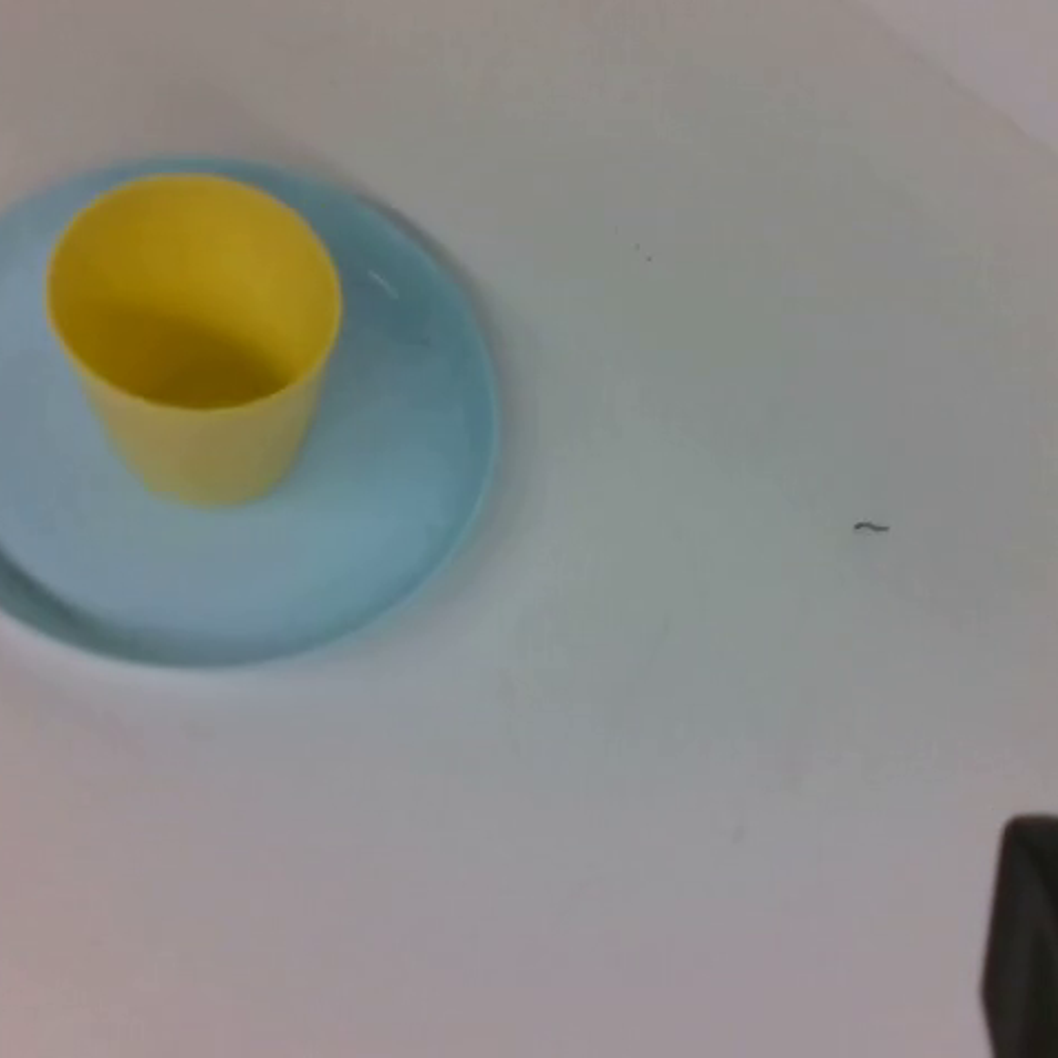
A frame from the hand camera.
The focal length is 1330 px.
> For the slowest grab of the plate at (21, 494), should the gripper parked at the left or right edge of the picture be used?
right
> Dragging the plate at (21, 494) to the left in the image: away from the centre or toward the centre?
away from the centre
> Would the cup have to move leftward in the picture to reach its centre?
no
